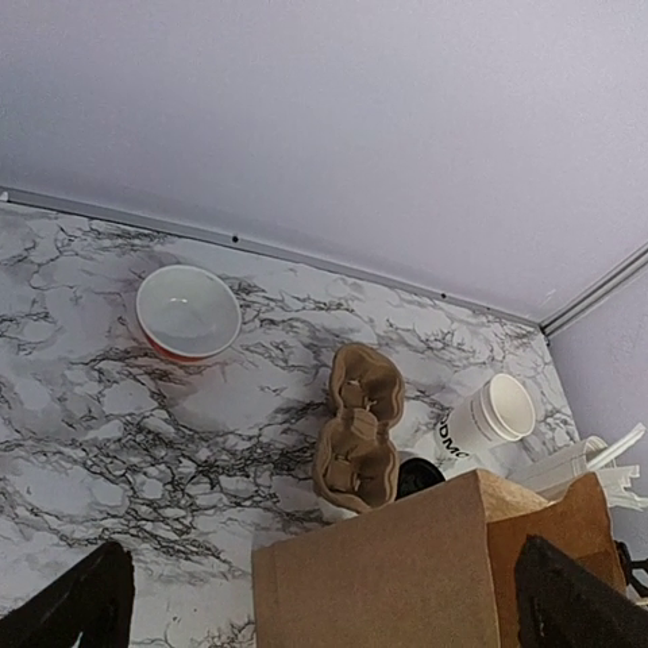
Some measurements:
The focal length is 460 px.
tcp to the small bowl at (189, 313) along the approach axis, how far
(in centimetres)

40.9 centimetres

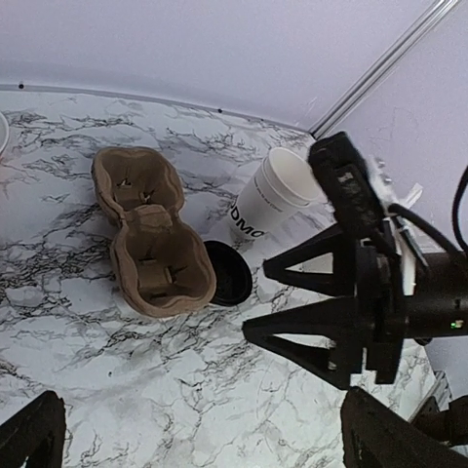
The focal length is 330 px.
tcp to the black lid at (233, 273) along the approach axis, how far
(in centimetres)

31.6 centimetres

